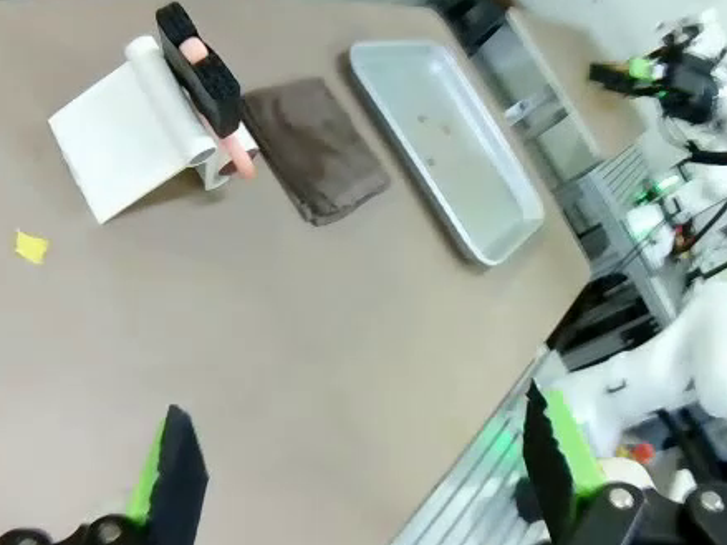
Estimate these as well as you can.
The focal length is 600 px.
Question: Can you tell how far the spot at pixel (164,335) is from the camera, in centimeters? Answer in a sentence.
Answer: Relative to the camera, the spot at pixel (164,335) sits at a depth of 44.0 centimeters.

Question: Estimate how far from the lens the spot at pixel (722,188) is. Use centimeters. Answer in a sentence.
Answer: Looking through the camera, the spot at pixel (722,188) is about 183.9 centimeters away.

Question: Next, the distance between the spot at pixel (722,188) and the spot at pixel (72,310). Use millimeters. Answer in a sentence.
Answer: The spot at pixel (72,310) lies at a distance from the spot at pixel (722,188) of about 2091 millimeters.

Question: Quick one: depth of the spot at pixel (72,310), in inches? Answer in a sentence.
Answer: In this image, the depth of the spot at pixel (72,310) is roughly 15.5 inches.

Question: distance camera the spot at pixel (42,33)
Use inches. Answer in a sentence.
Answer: The spot at pixel (42,33) sits 18.2 inches from the camera.

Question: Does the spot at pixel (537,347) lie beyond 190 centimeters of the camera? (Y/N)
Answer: N

